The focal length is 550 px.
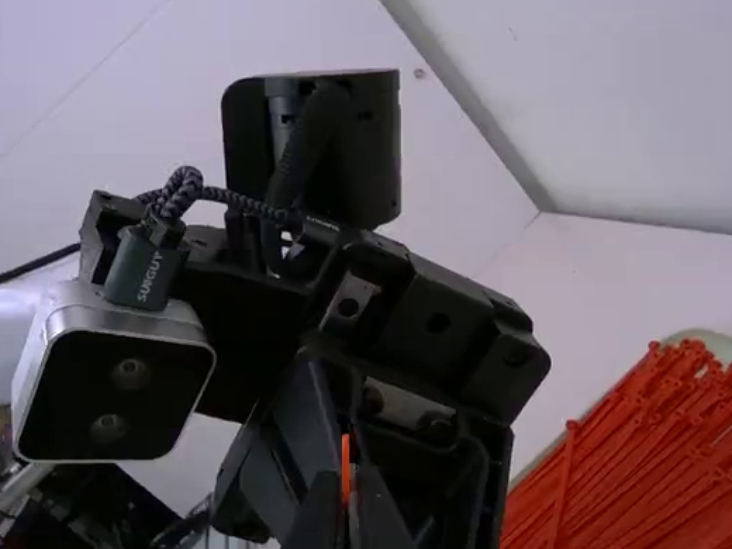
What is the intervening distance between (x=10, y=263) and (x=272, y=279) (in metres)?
0.736

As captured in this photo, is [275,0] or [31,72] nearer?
[31,72]

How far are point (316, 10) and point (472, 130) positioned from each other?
299mm

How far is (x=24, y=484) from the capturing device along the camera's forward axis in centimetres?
168.8

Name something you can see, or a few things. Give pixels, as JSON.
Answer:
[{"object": "strap", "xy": [345, 465]}]

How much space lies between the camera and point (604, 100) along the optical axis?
64.7 cm

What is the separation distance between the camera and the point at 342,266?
6.10 inches

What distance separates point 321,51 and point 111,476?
1634mm

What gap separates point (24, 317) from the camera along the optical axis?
0.239 m

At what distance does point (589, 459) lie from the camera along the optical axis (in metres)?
0.476

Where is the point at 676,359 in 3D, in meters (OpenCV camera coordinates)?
(0.276, 0.076, 0.497)

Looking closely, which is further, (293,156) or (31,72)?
(31,72)

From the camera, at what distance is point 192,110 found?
770 millimetres

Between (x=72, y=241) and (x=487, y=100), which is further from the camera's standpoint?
(x=487, y=100)

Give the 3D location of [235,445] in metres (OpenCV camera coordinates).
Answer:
(-0.041, 0.054, 0.170)

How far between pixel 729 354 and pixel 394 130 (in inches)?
16.17

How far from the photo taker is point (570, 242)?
0.806 m

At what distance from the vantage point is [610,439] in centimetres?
47.7
